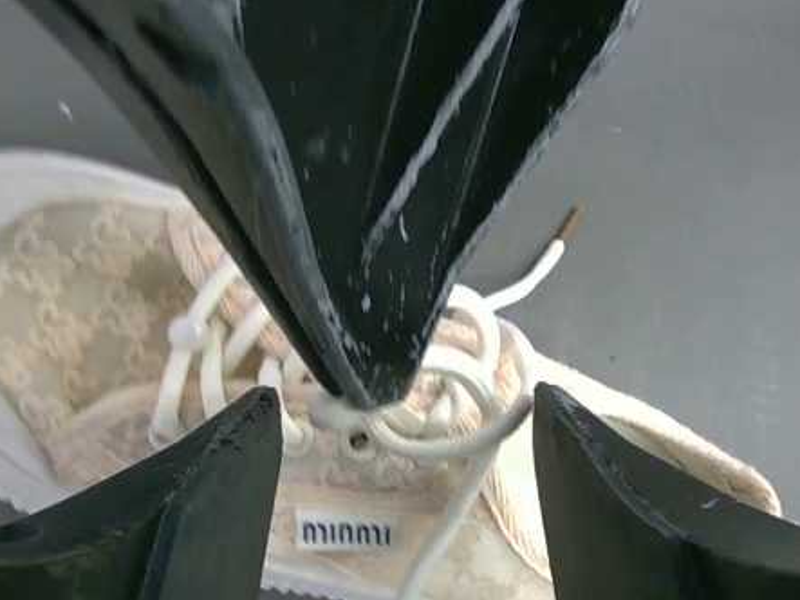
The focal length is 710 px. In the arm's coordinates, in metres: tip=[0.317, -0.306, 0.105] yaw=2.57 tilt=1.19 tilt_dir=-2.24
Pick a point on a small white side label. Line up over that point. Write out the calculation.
Small white side label: pixel (324, 530)
Spot straight below the gripper: (403, 404)
Error right in the picture ≈ -0.013 m
Error up in the picture ≈ -0.025 m
Picture right, in the arm's axes = (cos(yaw), sin(yaw)) = (cos(2.57), sin(2.57)) = (-0.841, 0.541)
Picture up, in the arm's axes = (-sin(yaw), cos(yaw)) = (-0.541, -0.841)
Move = error right × picture right + error up × picture up = -0.013 × (-0.841, 0.541) + (-0.025) × (-0.541, -0.841) = (0.024, 0.014) m
Goal = tip + move = (0.317, -0.306) + (0.024, 0.014) = (0.341, -0.292) m
Distance to move = √(0.024² + 0.014²) = 0.028 m
Already lined up (within 0.02 m)? 0.028 ≥ 0.02, so no
